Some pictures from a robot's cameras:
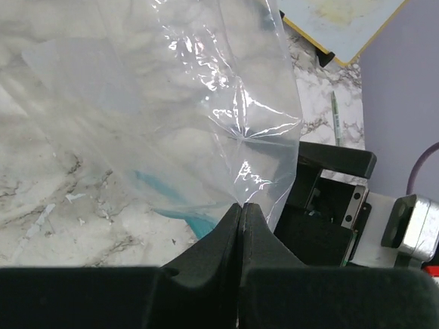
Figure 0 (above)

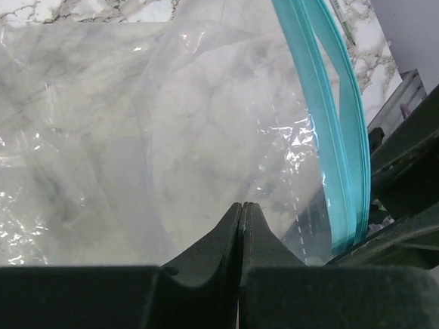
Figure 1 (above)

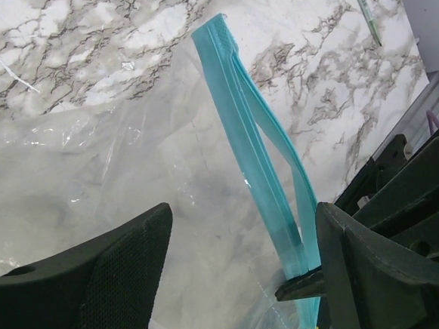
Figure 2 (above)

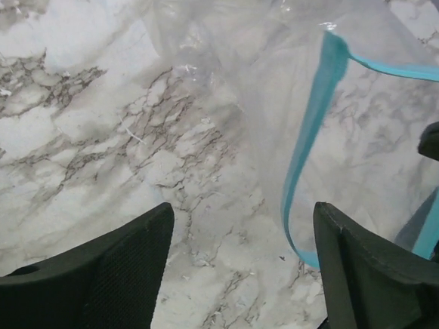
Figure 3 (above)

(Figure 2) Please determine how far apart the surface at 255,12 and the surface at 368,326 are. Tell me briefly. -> approx 36.3 centimetres
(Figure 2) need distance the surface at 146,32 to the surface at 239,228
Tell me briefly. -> 21.3 centimetres
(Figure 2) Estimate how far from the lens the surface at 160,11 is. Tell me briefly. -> 31.2 centimetres or so.
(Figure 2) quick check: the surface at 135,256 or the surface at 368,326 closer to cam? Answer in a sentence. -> I'd say the surface at 368,326.
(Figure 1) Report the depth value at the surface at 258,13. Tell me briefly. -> 42.1 centimetres.
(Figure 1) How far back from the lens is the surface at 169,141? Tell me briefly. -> 33.8 centimetres from the camera.
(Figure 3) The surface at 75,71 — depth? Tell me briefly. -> Roughly 35.5 centimetres.
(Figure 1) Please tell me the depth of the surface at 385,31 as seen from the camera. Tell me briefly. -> About 63.9 centimetres.
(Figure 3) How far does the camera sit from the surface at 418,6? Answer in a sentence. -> I'd say 53.3 centimetres.
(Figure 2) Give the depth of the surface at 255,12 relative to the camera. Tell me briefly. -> Roughly 37.0 centimetres from the viewpoint.
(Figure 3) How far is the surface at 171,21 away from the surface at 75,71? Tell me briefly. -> ~12.4 centimetres
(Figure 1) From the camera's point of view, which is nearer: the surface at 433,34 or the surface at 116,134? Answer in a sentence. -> The surface at 116,134 sits closer.
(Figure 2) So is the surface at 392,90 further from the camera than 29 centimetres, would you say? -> yes
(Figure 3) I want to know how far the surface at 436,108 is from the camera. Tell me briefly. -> About 50.0 centimetres.
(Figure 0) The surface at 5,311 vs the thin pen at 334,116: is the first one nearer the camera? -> yes
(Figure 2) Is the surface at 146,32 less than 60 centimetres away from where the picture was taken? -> yes
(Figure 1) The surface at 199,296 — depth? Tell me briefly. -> Somewhere near 4.4 centimetres.
